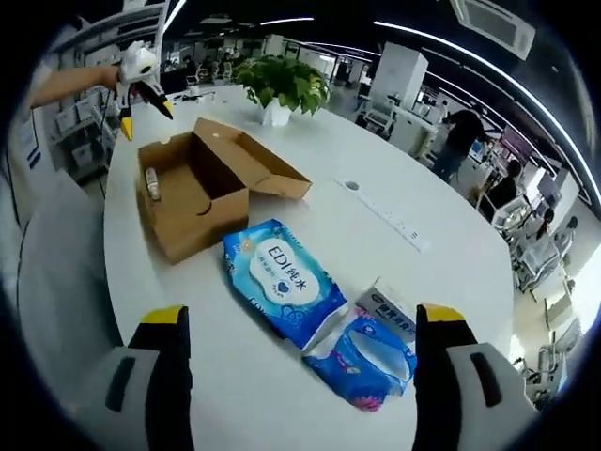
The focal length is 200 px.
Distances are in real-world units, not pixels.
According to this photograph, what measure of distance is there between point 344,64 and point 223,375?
22.264 feet

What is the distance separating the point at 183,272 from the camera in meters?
0.26

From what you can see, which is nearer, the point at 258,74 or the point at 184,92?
the point at 258,74

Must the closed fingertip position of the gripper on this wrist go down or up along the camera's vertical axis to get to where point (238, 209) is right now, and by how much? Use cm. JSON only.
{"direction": "up", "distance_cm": 7.5}

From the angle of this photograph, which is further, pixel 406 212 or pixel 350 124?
pixel 350 124

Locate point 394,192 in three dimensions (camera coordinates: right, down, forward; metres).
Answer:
(0.287, -0.091, 0.555)

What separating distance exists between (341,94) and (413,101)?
2170 millimetres

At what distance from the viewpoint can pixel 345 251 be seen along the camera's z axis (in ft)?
1.17

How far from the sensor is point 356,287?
0.31 meters

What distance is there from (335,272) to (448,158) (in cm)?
265.0

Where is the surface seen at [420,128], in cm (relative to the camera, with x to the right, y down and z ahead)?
(174.6, -137.3, 228.6)

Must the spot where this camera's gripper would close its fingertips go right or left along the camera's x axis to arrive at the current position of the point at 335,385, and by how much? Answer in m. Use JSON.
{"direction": "right", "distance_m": 0.032}

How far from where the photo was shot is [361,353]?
18.0 cm

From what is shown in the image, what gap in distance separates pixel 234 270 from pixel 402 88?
5.67 metres

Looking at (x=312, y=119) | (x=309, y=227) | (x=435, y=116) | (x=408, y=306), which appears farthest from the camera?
(x=435, y=116)

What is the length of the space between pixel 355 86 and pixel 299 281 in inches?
248.93

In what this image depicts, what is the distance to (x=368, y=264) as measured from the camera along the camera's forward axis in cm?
34.5

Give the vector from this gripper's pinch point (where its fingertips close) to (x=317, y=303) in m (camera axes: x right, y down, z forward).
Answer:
(0.010, 0.052, 0.115)

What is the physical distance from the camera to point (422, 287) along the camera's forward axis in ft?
1.06

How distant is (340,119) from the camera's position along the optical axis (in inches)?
40.42

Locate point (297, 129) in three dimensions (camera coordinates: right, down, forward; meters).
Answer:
(-0.017, -0.380, 0.751)

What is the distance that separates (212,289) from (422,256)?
1.397 feet

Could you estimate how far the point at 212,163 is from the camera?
0.36 m

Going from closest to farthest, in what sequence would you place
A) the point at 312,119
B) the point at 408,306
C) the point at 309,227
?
1. the point at 408,306
2. the point at 309,227
3. the point at 312,119

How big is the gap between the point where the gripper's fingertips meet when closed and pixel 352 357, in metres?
0.12

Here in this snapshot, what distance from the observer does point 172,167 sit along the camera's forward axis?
421 millimetres

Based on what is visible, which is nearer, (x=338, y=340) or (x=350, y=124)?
(x=338, y=340)
